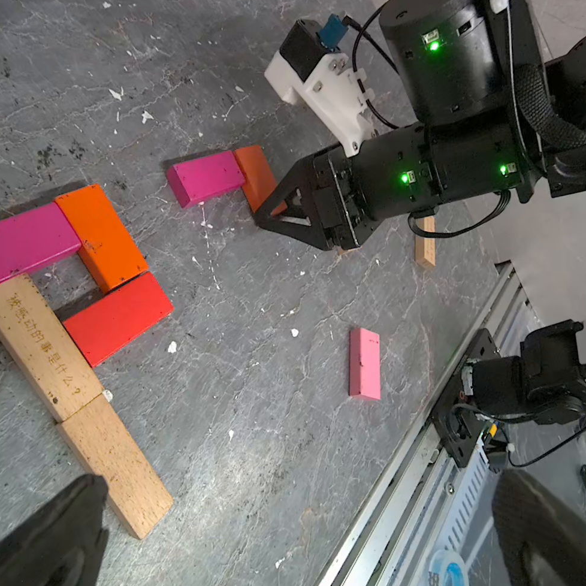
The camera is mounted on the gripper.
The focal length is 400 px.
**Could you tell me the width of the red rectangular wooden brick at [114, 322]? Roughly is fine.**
about 0.03 meters

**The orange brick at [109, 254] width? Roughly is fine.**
about 0.03 meters

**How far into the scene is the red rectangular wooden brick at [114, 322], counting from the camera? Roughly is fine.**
about 0.24 meters

